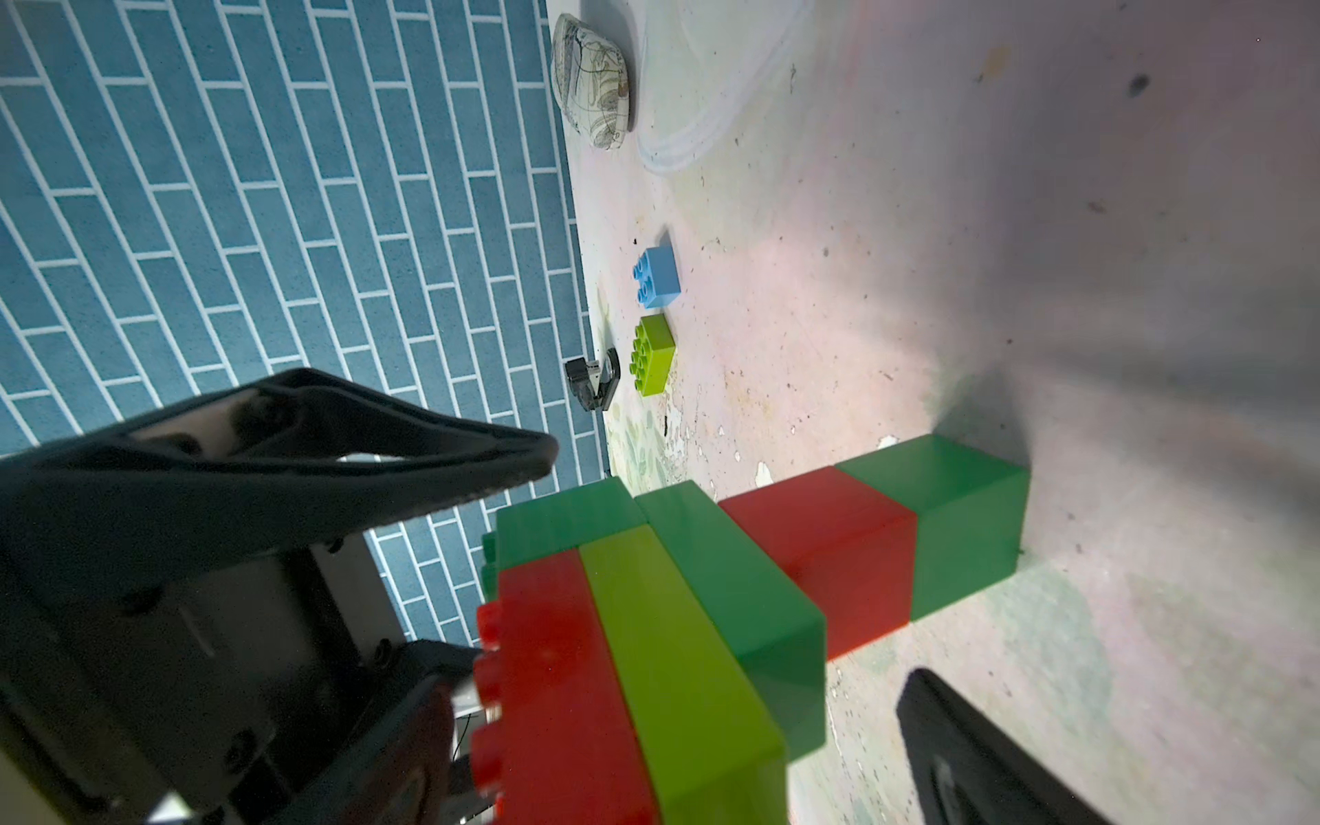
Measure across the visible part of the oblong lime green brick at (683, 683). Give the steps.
Physical size: about 1.9 cm
Edge pixels: (626, 702), (739, 666)
Size in pixels = sqrt((739 - 626)^2 + (702 - 666)^2) = 119 px
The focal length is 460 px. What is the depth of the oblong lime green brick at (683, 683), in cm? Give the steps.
Distance = focal length * physical size / size in pixels = 460 * 1.9 / 119 = 7.3 cm
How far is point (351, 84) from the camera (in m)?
0.555
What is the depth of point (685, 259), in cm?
31.2
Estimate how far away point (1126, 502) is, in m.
0.105
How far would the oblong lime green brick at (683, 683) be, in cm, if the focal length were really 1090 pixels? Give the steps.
Distance = focal length * physical size / size in pixels = 1090 * 1.9 / 119 = 17.4 cm
